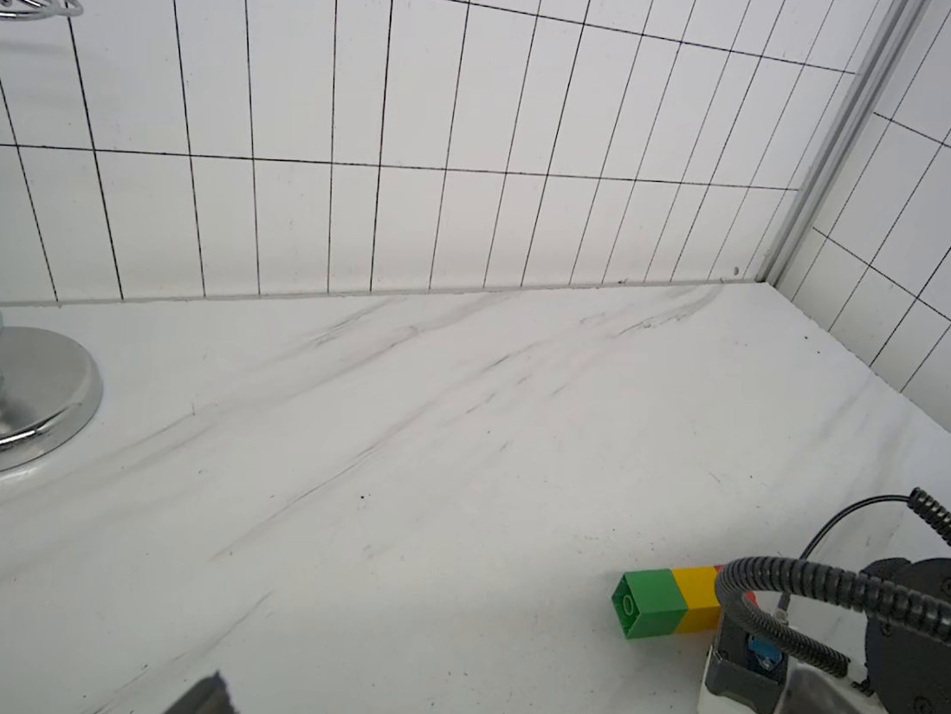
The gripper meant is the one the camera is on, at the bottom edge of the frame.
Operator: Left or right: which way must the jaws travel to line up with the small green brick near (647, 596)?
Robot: I'd say right.
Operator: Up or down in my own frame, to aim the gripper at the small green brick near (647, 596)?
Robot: Go down.
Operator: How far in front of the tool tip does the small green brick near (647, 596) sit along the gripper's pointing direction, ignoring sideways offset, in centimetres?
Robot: I'd say 23.4 centimeters.
